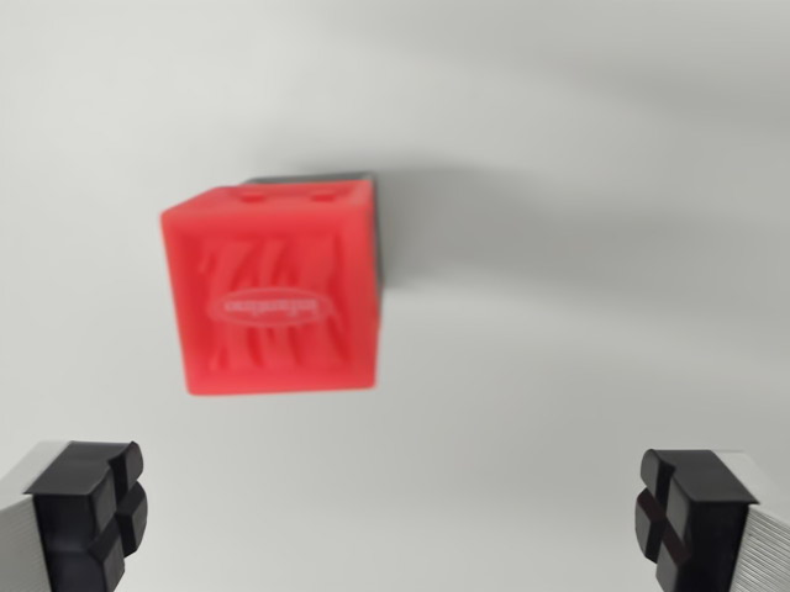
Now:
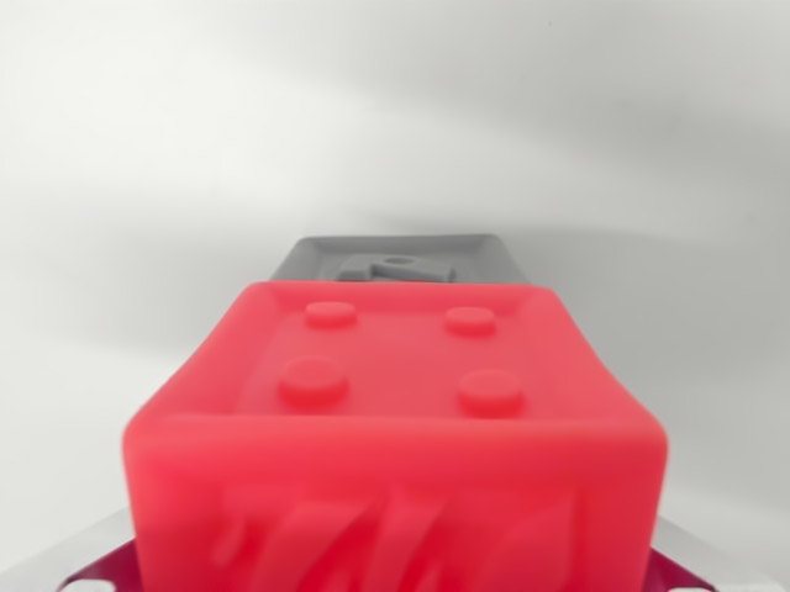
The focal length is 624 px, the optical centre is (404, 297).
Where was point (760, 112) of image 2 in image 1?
[529, 85]
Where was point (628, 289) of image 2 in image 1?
[461, 202]
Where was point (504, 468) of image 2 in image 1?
[304, 230]
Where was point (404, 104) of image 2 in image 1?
[308, 90]
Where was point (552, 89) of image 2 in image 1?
[399, 77]
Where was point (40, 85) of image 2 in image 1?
[83, 89]
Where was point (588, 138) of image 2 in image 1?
[424, 106]
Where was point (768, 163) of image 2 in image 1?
[538, 116]
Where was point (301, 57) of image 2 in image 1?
[243, 64]
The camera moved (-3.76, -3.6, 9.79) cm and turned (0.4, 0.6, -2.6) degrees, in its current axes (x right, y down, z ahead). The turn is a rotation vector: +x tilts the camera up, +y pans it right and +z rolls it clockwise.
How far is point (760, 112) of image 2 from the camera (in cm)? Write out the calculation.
Same point in image 1: (529, 85)
Lens distortion: small
Without the rotation = (529, 85) rotated by (-0.4, -0.6, 2.6) degrees = (531, 96)
Shift in x = 531 - 760 = -229 px
Pixels from centre = 531 - 404 = 127 px
Depth = (focal length * move right - pixels from centre * move ahead) / shift = (624 * (-3.76) - 127 * 9.79) / (-229) = (-2346.24 - 1243.33) / (-229) = -3589.57 / (-229) = 15.7 cm
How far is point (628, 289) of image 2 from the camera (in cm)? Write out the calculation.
Same point in image 1: (461, 202)
Lens distortion: small
Without the rotation = (461, 202) rotated by (-0.4, -0.6, 2.6) degrees = (459, 209)
Shift in x = 459 - 628 = -169 px
Pixels from centre = 459 - 404 = 55 px
Depth = (focal length * move right - pixels from centre * move ahead) / shift = (624 * (-3.76) - 55 * 9.79) / (-169) = (-2346.24 - 538.45) / (-169) = -2884.69 / (-169) = 17.1 cm
